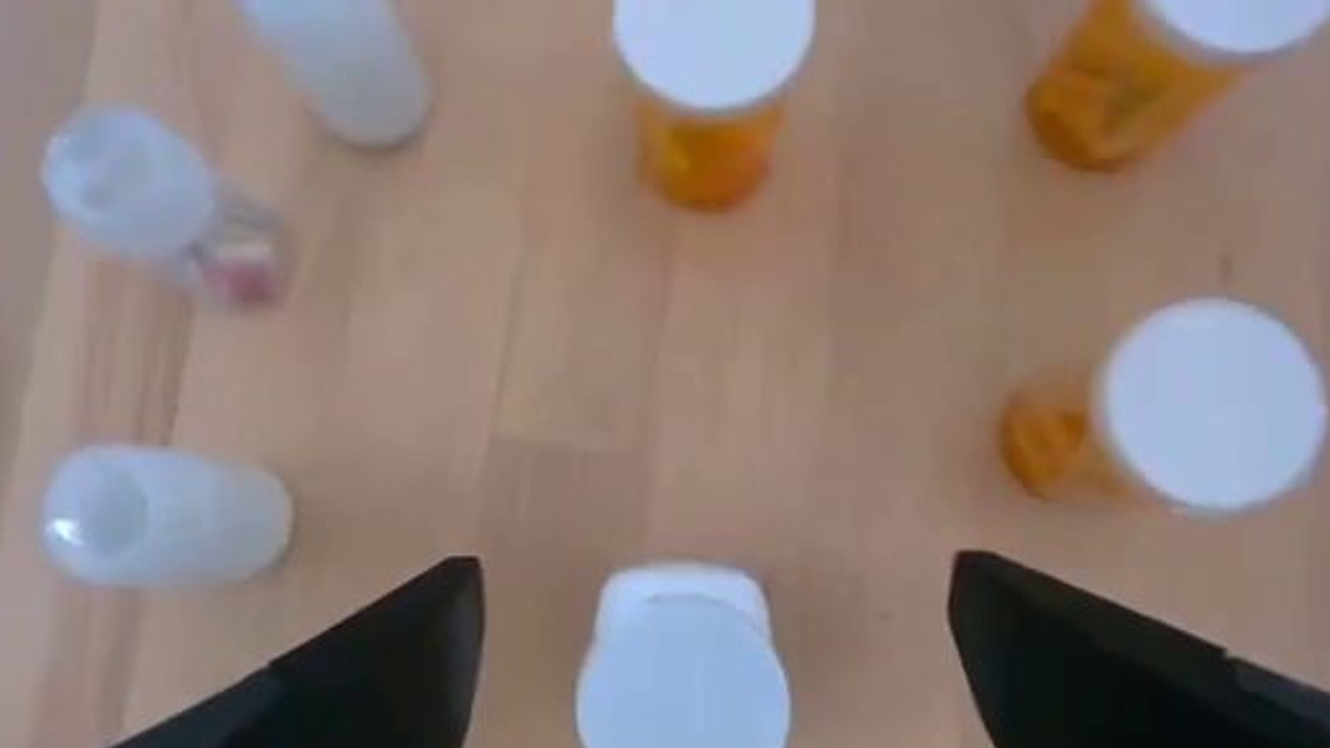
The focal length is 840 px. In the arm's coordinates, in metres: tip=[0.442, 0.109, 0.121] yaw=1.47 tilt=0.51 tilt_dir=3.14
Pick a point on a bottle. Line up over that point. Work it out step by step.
Bottle: at (680, 692)
Going straight down, the gripper lands at: (721, 593)
Offset right in the picture: about -0.007 m
Offset up in the picture: about -0.018 m
Picture right, in the arm's axes = (cos(yaw), sin(yaw)) = (cos(1.47), sin(1.47)) = (0.101, 0.995)
Picture up, in the arm's axes = (-sin(yaw), cos(yaw)) = (-0.995, 0.101)
Move = offset right * picture right + offset up * picture up = -0.007 * (0.101, 0.995) + (-0.018) * (-0.995, 0.101) = (0.017, -0.009) m
Goal = tip + move = (0.442, 0.109) + (0.017, -0.009) = (0.459, 0.100) m
Length of the move = sqrt(0.017^2 + (-0.009)^2) = 0.019 m
Lined up before moving (within 0.02 m)? 0.019 < 0.02, so yes
